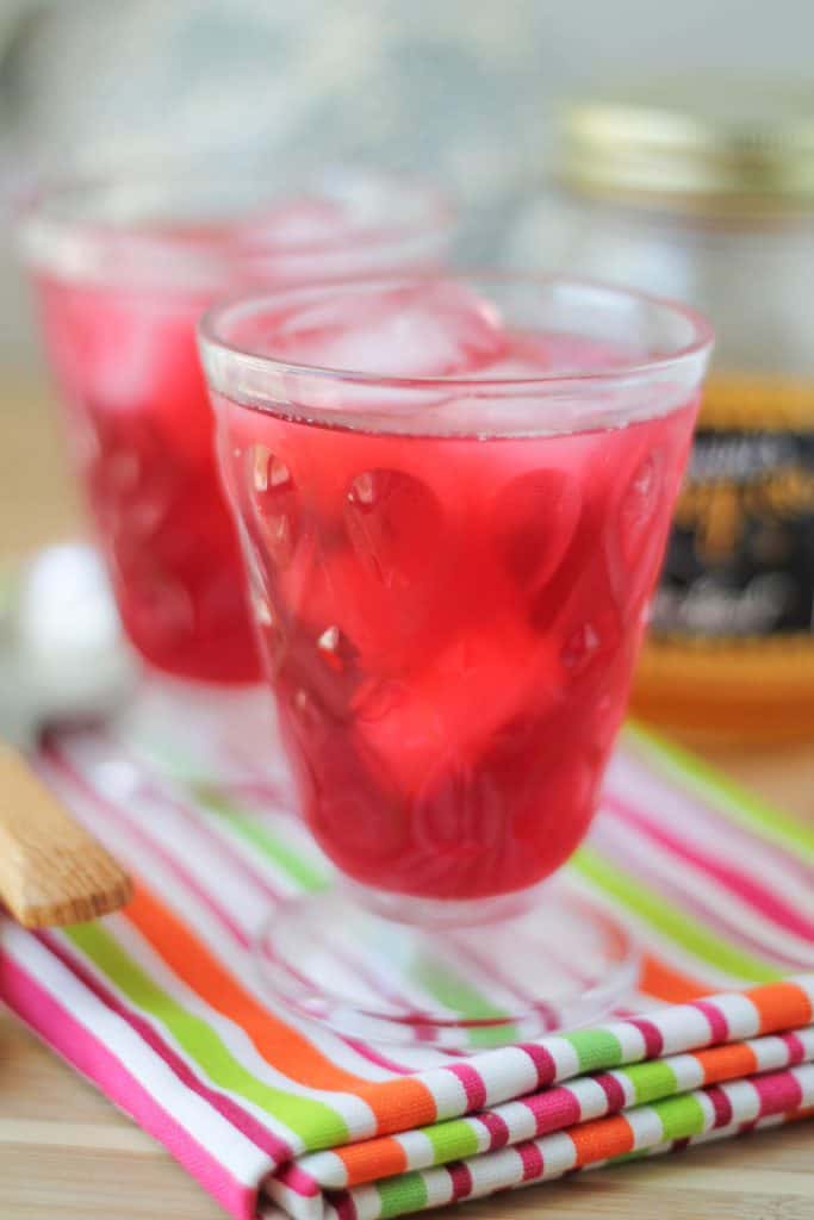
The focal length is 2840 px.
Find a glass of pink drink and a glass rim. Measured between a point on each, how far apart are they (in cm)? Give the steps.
Glass of pink drink: at (451, 617), depth ≈ 46.5 cm
Glass rim: at (457, 381), depth ≈ 45.0 cm
Gap across the image ≈ 3.7 cm
Depth gap = 46.5 - 45.0 = 1.5 cm
Distance = sqrt(gap across the image^2 + depth gap^2) = sqrt(3.7^2 + 1.5^2) = 4.0 cm
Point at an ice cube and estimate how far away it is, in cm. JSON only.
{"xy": [391, 331], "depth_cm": 50.2}
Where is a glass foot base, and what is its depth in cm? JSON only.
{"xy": [447, 970], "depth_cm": 50.0}
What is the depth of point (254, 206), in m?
0.631
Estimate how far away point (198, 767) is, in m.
0.603
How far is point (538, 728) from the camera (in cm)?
48.0
